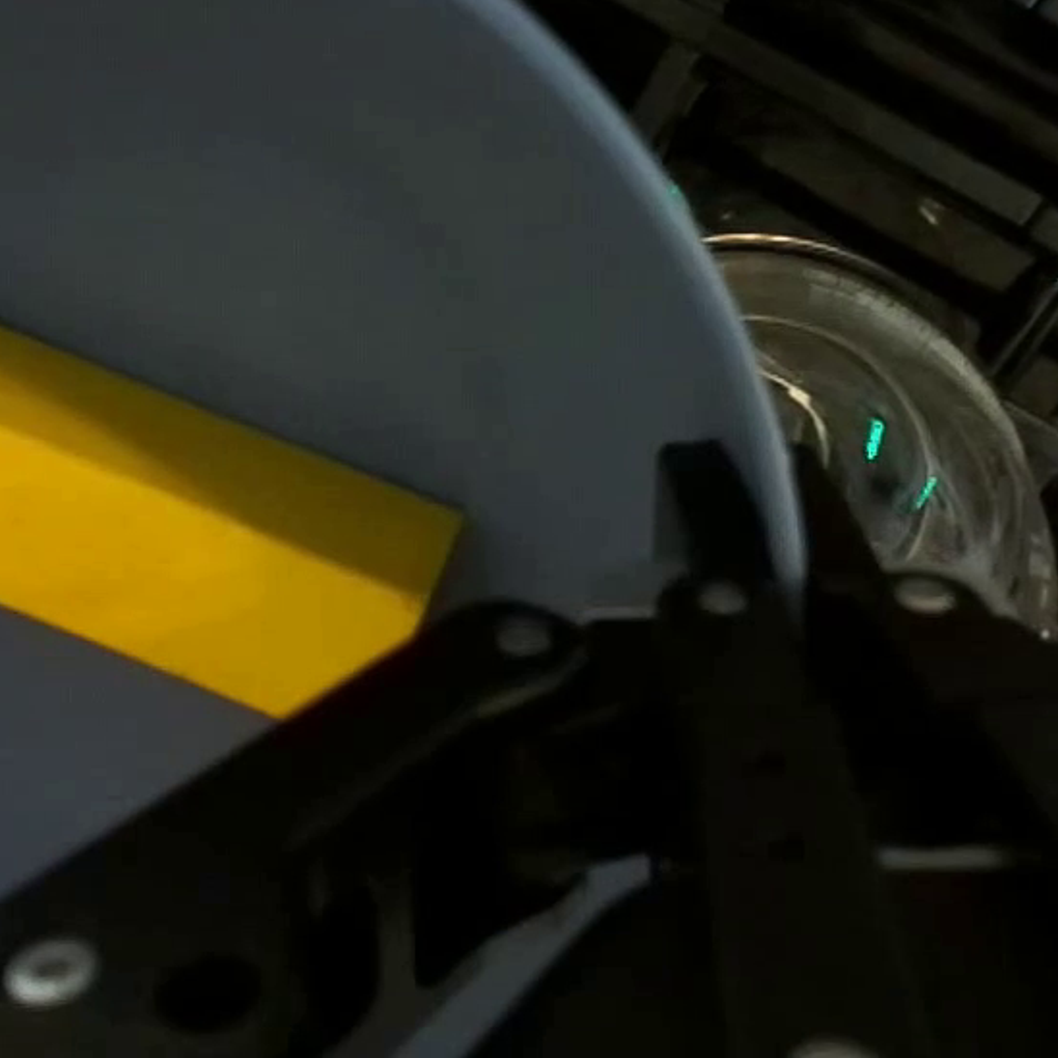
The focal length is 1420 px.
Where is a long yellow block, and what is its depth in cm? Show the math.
Position in the image: (139, 516)
Edge pixels: (83, 638), (181, 401)
Span in pixels = sqrt((181 - 83)^2 + (638 - 401)^2) = 256 px
Real span ≈ 3.9 cm
Depth = focal length * real span / span in pixels = 1420 * 3.9 / 256 = 21.6 cm
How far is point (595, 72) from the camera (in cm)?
40.9
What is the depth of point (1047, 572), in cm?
32.6
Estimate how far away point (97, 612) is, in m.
0.216
